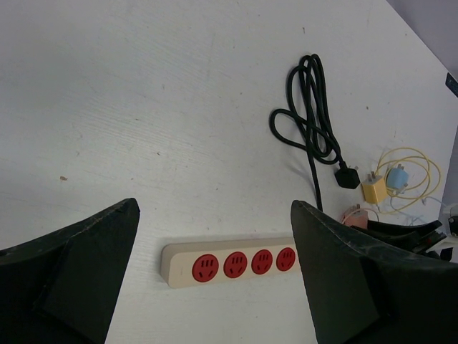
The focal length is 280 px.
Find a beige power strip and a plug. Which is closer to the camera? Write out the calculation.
Beige power strip: at (189, 264), depth ≈ 34.3 cm
Plug: at (374, 186), depth ≈ 53.0 cm
Comparison: 34.3 < 53.0
Closer: beige power strip
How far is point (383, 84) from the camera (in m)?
0.565
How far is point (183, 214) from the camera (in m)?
0.367
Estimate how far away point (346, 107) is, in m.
0.511
